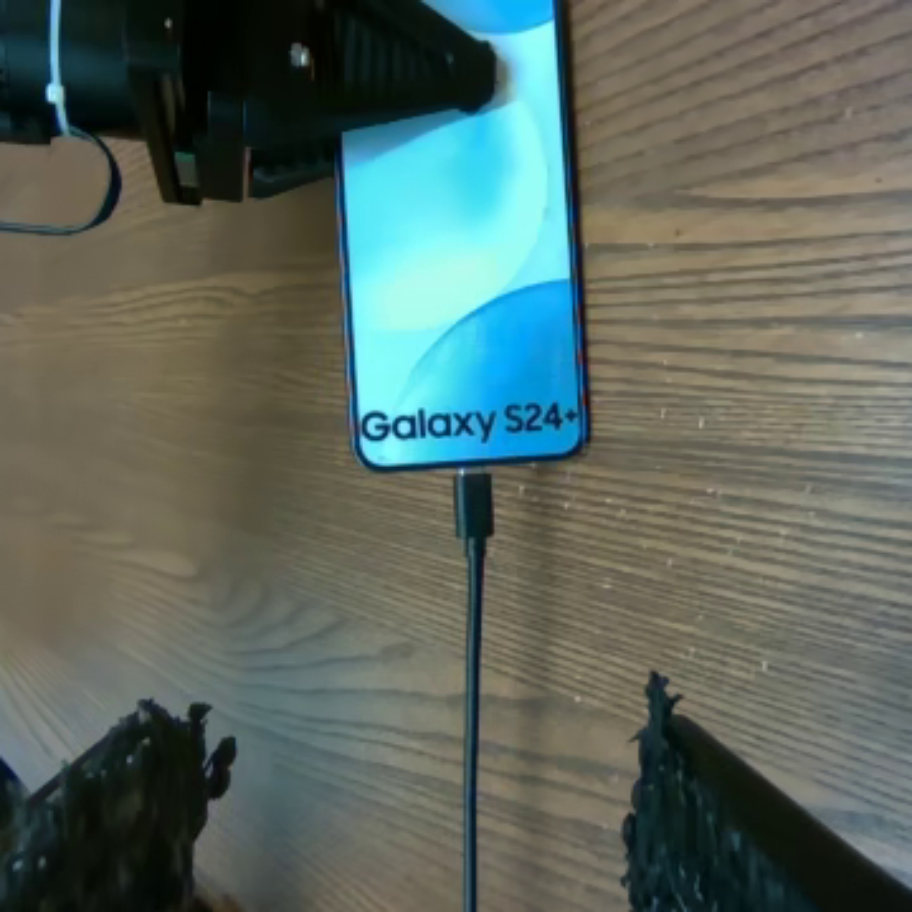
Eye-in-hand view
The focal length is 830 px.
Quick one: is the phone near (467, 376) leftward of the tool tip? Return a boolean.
False
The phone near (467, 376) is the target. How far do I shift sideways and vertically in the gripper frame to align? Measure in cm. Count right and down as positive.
(1, 2)
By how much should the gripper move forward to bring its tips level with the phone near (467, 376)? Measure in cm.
19
